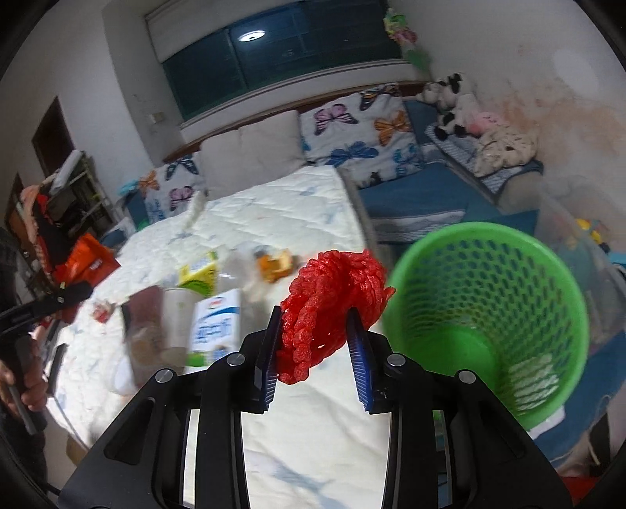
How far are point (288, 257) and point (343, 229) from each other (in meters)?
0.101

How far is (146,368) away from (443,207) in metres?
0.999

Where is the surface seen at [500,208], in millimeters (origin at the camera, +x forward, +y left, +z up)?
(719, -716, 168)

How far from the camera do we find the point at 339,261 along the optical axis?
12.7cm

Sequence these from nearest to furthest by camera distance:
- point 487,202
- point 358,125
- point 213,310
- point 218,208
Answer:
point 213,310
point 218,208
point 487,202
point 358,125

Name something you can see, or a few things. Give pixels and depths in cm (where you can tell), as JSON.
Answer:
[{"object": "milk carton", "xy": [215, 325], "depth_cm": 23.2}, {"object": "yellow-green carton", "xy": [200, 274], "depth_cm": 30.5}, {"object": "red foam net", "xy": [333, 286]}, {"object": "orange peel", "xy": [276, 262], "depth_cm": 33.0}, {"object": "paper cup", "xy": [178, 313], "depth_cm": 24.4}, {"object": "green mesh basket", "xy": [548, 352]}]

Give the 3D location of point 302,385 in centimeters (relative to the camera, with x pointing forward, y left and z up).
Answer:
(20.4, 1.2, -12.6)

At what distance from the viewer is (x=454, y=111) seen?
35.27 inches

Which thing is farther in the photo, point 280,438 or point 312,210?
point 312,210

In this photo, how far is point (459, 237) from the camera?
0.950 ft

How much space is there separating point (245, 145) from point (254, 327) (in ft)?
3.649

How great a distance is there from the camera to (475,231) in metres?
0.281

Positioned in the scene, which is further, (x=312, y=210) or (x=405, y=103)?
(x=405, y=103)

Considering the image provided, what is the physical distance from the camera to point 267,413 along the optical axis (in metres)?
0.187

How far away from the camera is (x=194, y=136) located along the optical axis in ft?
5.957

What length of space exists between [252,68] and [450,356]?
7.517 ft

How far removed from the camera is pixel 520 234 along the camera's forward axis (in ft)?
0.808

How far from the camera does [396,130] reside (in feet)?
3.414
